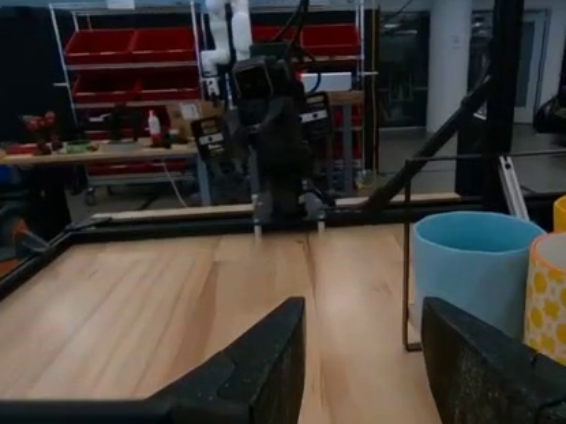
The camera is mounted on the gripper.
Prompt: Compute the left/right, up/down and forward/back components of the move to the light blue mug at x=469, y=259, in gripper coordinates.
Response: right by 0.073 meters, then down by 0.045 meters, then forward by 0.154 meters

